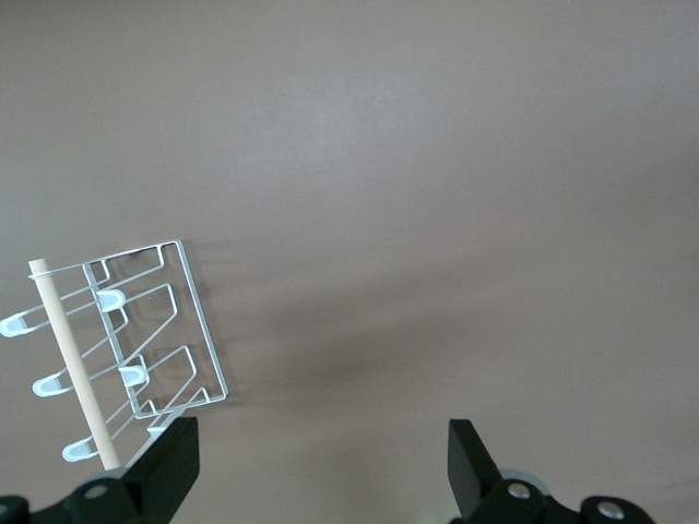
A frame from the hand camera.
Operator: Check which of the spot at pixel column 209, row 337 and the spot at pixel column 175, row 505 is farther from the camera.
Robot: spot at pixel column 209, row 337
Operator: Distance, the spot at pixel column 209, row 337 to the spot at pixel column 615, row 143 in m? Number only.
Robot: 0.590
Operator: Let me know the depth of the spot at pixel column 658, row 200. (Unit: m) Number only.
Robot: 0.548
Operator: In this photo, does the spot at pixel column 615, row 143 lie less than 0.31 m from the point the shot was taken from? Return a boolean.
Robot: False
